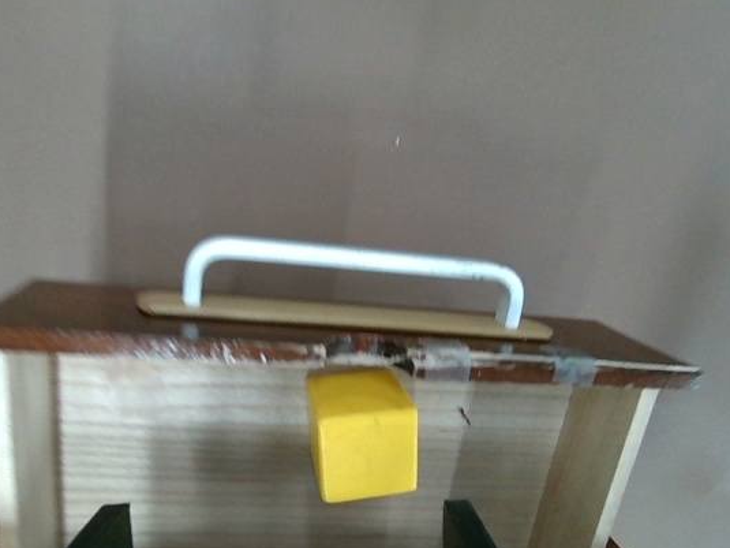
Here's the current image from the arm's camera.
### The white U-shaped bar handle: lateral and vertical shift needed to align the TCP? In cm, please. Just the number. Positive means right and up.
-3.2, 8.2

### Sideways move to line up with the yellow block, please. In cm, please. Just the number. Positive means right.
3.0

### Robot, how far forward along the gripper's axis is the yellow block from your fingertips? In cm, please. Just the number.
8.3

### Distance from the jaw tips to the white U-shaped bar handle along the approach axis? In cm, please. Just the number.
8.1

